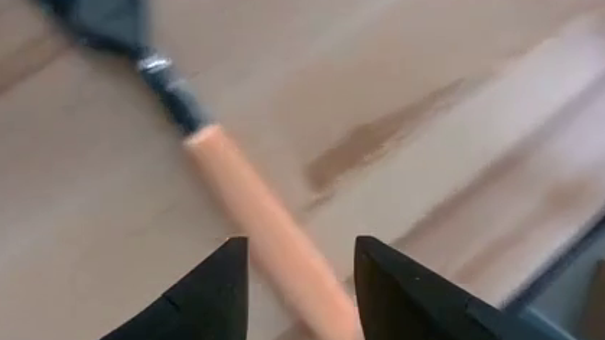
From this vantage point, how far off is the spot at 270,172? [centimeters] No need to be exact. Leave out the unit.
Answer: 15
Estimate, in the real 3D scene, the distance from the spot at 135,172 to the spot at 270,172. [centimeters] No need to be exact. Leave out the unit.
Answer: 4
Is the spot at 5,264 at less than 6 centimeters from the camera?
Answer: Nope.
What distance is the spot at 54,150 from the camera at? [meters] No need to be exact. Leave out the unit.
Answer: 0.11
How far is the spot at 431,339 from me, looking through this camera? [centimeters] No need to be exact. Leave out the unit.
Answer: 7
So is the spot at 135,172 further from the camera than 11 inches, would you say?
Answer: Nope.
